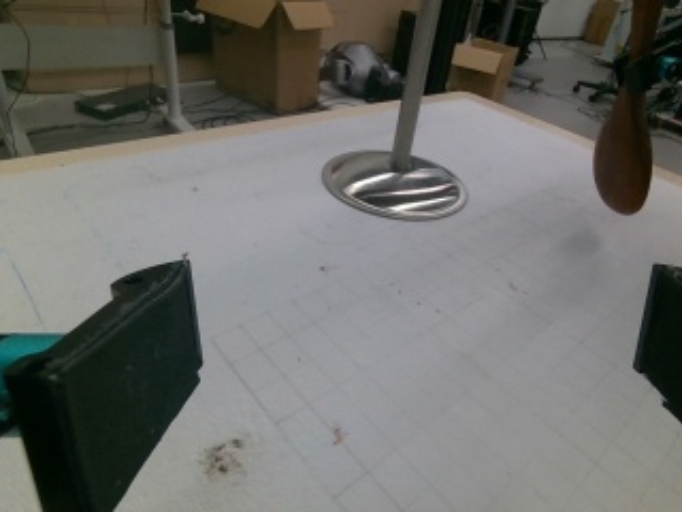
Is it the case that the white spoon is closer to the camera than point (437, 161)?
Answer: Can't see any white spoon.
Give me the range from the camera to point (512, 263). In millimetres, please.
Answer: Approximately 381 mm.
Which one is closer to the lens, point (73, 178) or the spoon, in this image?
Answer: The spoon.
